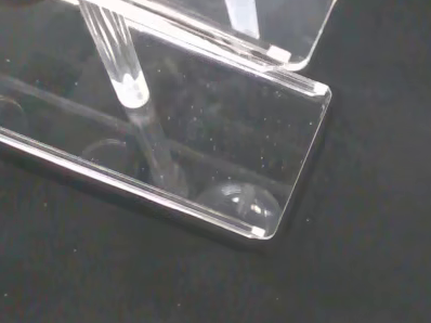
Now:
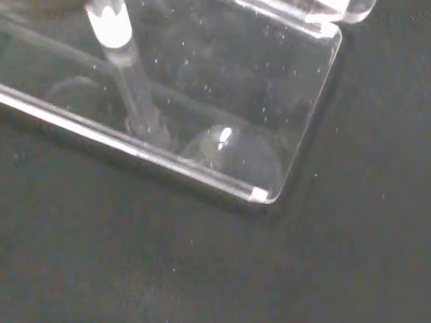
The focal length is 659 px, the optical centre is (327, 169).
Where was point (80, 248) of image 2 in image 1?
[97, 283]
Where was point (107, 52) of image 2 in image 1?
[129, 113]
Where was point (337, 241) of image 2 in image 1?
[326, 277]
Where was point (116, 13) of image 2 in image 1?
[134, 79]
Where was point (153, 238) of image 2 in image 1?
[161, 274]
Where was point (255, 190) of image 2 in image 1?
[254, 228]
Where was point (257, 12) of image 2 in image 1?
[256, 75]
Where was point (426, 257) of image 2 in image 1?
[409, 293]
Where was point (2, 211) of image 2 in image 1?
[31, 250]
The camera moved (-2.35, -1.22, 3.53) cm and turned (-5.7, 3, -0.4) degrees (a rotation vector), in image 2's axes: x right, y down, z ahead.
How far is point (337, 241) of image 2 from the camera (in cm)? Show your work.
Same point in image 1: (326, 277)
Lens distortion: small
With the camera's turn undone = (326, 277) rotated by (5.7, -3, 0.4) degrees = (291, 211)
Parallax in x = 291 - 337 = -46 px
Pixels from centre = 291 - 327 = -36 px
Depth = (focal length * move right - pixels from centre * move ahead) / parallax = (659 * (-2.35) - (-36) * 3.53) / (-46) = (-1548.65 - (-127.08)) / (-46) = -1421.57 / (-46) = 30.9 cm
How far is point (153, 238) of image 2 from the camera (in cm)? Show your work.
Same point in image 1: (161, 274)
Lens distortion: small
With the camera's turn undone = (161, 274) rotated by (5.7, -3, 0.4) degrees = (125, 207)
Parallax in y = 207 - 238 = -31 px
Pixels from centre = 207 - 169 = 38 px
Depth = (focal length * move down - pixels from centre * move ahead) / parallax = (659 * (-1.22) - 38 * 3.53) / (-31) = (-803.98 - 134.14) / (-31) = -938.12 / (-31) = 30.3 cm
